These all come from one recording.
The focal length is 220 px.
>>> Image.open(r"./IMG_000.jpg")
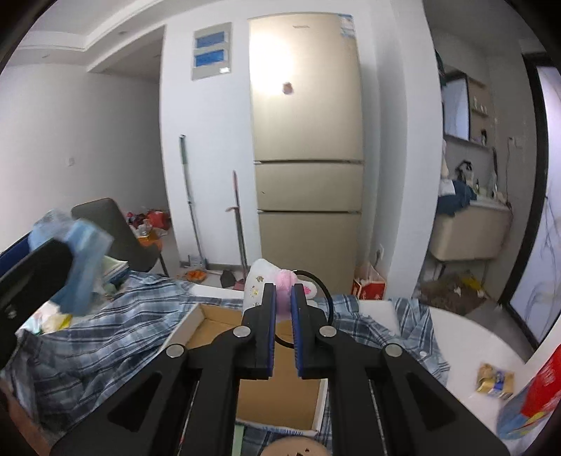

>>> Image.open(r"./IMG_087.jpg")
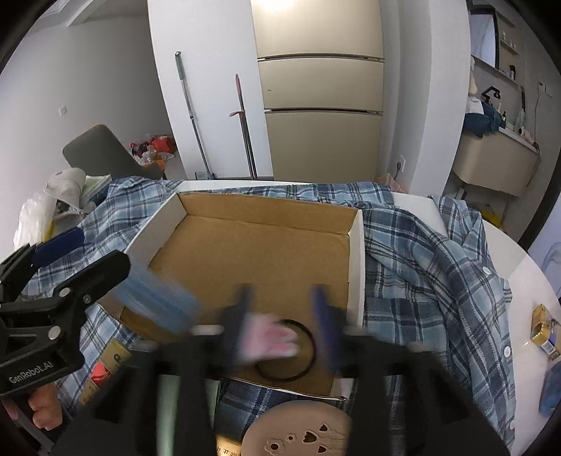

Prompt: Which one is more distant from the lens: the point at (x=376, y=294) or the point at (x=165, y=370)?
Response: The point at (x=376, y=294)

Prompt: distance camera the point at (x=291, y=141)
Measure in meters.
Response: 0.93 m

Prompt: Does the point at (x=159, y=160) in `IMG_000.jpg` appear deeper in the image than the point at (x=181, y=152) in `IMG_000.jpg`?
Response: Yep

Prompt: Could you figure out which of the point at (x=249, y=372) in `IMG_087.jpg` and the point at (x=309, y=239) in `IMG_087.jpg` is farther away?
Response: The point at (x=309, y=239) in `IMG_087.jpg`

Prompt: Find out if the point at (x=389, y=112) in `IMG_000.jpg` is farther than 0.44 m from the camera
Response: Yep

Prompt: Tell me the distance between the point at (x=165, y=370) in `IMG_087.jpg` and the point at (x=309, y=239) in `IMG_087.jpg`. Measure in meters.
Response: 0.20 m

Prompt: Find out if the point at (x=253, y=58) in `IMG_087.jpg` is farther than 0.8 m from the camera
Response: Yep

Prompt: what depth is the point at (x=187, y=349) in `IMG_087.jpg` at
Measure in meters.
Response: 0.07 m

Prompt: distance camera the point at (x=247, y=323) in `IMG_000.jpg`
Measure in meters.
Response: 0.09 m

